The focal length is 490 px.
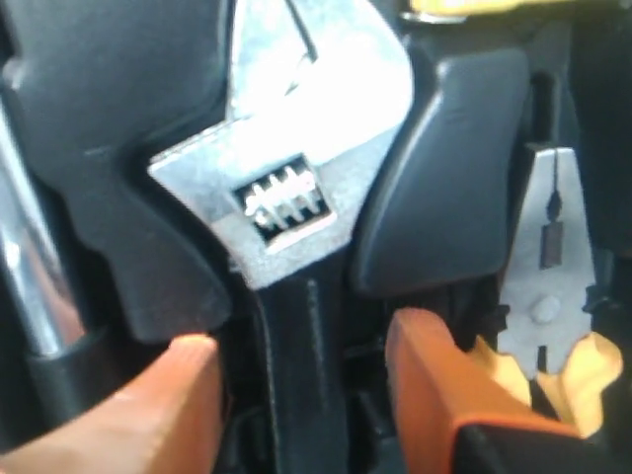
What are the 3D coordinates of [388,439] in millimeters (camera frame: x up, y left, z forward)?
(-53, -17, 116)

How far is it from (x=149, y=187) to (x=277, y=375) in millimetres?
49

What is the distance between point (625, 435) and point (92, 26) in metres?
0.170

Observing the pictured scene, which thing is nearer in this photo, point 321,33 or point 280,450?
point 321,33

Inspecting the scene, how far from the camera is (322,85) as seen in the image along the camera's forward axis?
3.27 inches

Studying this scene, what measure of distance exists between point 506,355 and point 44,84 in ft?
0.390

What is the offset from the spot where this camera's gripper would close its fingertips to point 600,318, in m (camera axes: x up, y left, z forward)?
(0.005, -0.077, 0.012)

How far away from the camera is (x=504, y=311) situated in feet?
0.399

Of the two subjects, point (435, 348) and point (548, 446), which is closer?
point (548, 446)

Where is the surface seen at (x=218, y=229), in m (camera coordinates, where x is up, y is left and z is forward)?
(-0.002, 0.018, 0.091)

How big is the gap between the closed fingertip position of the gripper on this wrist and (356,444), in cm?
2.7

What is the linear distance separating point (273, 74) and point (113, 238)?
0.041 metres

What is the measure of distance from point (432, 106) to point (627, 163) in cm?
5.2

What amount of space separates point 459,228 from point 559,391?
0.218 feet

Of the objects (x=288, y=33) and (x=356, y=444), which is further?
(x=356, y=444)

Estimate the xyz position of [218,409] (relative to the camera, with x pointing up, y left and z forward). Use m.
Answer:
(-0.041, 0.020, 0.104)

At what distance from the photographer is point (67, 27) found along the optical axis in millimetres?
74

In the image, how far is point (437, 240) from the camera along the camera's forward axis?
3.95 inches

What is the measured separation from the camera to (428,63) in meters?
0.087

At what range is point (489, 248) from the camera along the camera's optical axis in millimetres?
104

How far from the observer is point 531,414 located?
0.247 feet

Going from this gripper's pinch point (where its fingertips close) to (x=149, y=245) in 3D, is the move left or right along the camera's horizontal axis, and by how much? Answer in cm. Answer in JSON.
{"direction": "left", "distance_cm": 3.0}

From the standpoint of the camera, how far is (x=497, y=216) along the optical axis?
101 millimetres

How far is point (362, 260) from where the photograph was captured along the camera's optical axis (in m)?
0.099
